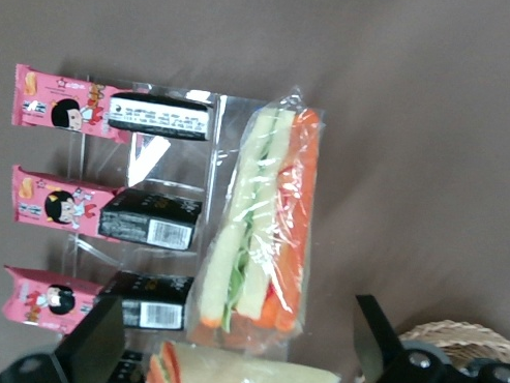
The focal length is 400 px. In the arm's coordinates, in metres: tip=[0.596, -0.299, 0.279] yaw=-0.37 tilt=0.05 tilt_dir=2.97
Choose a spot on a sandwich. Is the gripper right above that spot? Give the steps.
Sandwich: at (260, 225)
Spot straight below the gripper: (254, 250)
Error right in the picture ≈ 0.002 m
Error up in the picture ≈ 0.011 m
Picture right, in the arm's axes = (cos(yaw), sin(yaw)) = (cos(-0.37), sin(-0.37)) = (0.932, -0.362)
Picture up, in the arm's axes = (-sin(yaw), cos(yaw)) = (0.362, 0.932)
Move = error right * picture right + error up * picture up = 0.002 * (0.932, -0.362) + 0.011 * (0.362, 0.932) = (0.006, 0.010) m
Goal = tip + move = (0.596, -0.299) + (0.006, 0.010) = (0.602, -0.289) m
Distance to move = sqrt(0.006^2 + 0.010^2) = 0.012 m
Lined up (within 0.02 m)? 0.012 < 0.02, so yes
